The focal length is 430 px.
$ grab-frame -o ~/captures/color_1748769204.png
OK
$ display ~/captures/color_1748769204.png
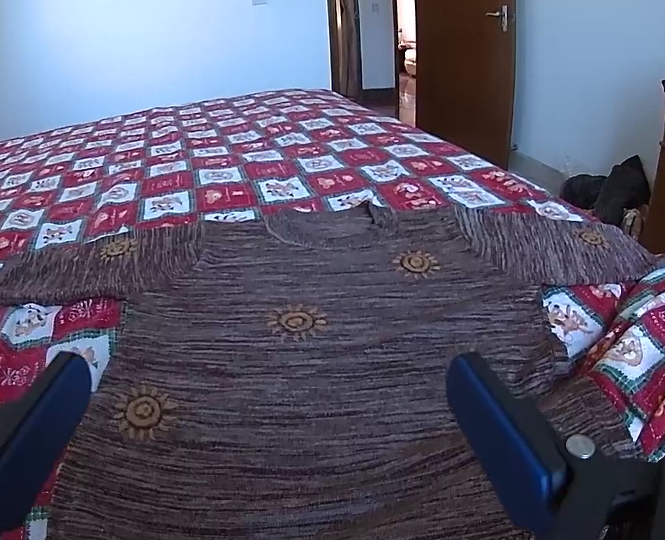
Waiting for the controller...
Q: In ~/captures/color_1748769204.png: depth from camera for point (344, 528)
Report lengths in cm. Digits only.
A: 25
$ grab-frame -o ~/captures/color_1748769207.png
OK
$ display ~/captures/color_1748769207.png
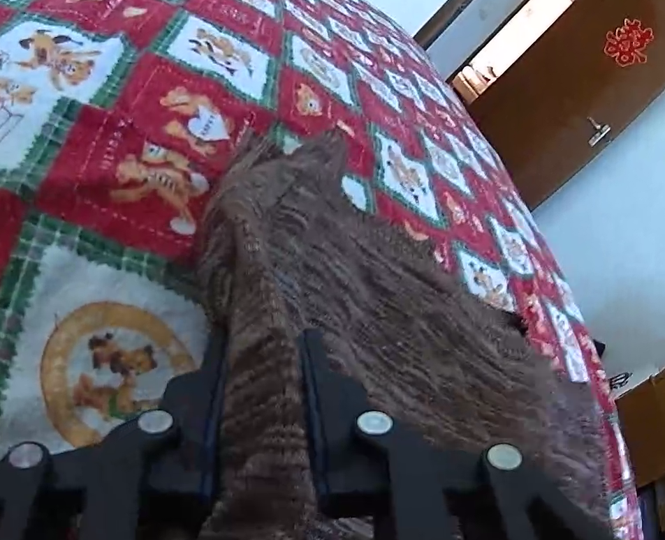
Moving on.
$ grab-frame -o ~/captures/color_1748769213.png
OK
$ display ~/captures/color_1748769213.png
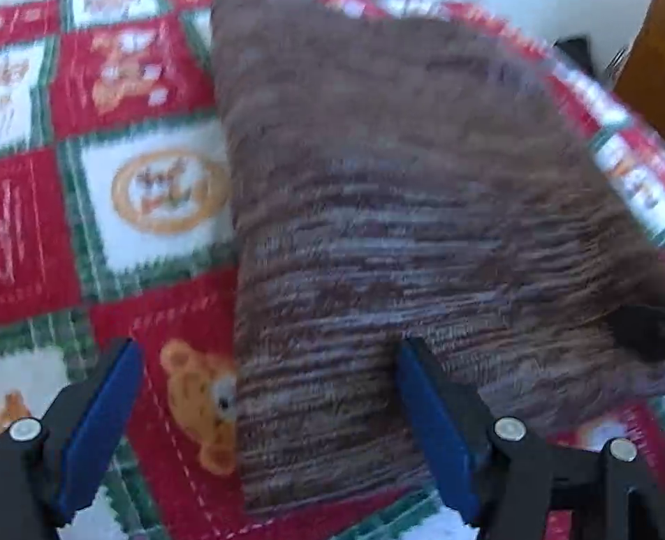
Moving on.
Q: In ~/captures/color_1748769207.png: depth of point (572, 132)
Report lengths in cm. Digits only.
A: 207
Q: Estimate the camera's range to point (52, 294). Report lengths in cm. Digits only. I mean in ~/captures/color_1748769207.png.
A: 11
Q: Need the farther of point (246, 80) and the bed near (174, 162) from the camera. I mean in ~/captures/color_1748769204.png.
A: point (246, 80)
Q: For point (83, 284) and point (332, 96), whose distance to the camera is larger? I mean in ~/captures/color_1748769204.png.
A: point (332, 96)
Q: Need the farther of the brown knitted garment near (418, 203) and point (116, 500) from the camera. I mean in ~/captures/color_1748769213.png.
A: brown knitted garment near (418, 203)
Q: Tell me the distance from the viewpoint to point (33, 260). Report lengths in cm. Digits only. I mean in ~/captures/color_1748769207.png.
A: 11
